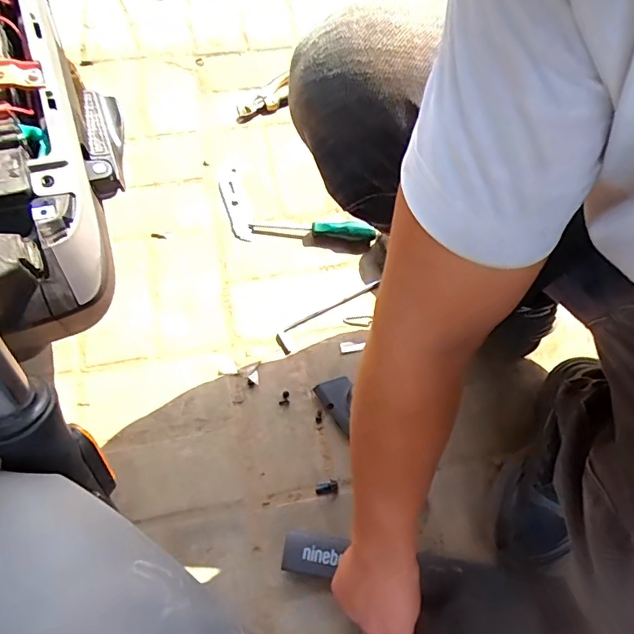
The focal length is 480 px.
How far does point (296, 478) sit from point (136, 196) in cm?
48.0

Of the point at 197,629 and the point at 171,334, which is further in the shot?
the point at 171,334

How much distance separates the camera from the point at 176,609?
0.256 m

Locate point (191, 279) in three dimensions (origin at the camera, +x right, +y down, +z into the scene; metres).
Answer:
(-0.180, -0.055, 0.692)

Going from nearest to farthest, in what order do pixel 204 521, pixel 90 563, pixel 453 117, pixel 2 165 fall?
pixel 453 117, pixel 90 563, pixel 2 165, pixel 204 521

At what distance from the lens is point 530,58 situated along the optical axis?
0.189 metres

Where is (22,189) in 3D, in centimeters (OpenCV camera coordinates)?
(-23.8, -10.3, 38.9)

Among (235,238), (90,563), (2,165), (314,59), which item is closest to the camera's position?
(90,563)

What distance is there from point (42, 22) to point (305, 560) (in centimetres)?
73.6

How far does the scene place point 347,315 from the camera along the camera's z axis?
67.8 cm

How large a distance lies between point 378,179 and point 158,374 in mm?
419

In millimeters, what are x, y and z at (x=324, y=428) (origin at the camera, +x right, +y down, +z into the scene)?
(10, 141, 611)

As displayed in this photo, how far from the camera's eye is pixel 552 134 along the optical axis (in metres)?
0.206

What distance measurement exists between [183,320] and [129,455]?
0.190 metres

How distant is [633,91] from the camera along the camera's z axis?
0.184 meters

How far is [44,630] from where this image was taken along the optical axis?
0.223m

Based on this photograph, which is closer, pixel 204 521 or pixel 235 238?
pixel 204 521

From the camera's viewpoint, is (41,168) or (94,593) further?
(41,168)

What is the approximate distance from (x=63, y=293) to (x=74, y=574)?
23.4 cm

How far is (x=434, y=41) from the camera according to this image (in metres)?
0.307

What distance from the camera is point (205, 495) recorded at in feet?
1.872

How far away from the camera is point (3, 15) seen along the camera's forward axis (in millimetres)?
487

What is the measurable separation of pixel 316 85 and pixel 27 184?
0.823 ft
